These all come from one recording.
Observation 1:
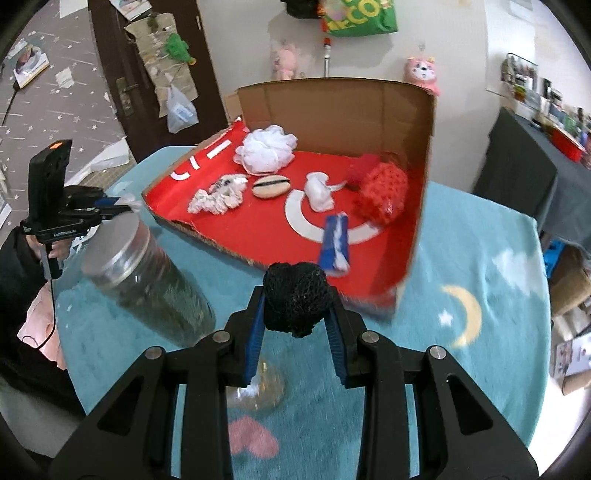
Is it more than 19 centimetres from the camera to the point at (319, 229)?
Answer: yes
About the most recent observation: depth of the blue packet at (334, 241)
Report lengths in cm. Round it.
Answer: 22 centimetres
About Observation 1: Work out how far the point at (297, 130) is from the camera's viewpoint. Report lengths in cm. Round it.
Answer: 38 centimetres
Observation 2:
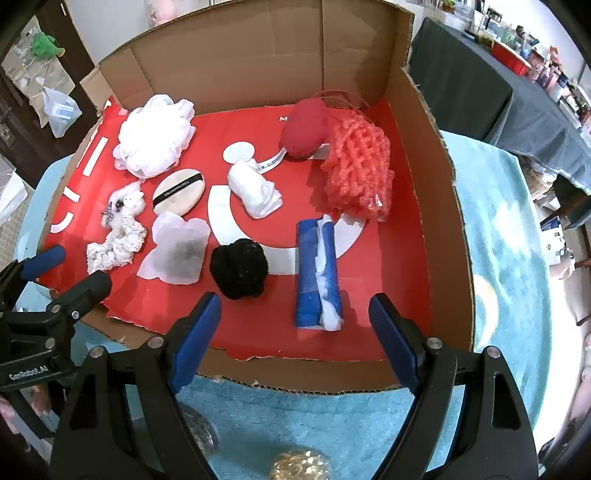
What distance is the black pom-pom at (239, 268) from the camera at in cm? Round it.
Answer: 13 centimetres
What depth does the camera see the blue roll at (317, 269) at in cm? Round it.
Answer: 14 centimetres
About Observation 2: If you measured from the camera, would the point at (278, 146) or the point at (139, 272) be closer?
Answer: the point at (139, 272)
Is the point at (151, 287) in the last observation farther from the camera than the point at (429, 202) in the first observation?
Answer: no
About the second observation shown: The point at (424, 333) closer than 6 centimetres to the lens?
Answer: no
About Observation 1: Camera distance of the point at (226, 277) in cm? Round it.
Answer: 24 centimetres
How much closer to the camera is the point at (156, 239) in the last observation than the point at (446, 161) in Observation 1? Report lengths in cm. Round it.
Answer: 84 centimetres
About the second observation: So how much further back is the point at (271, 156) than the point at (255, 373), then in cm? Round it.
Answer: 10 centimetres
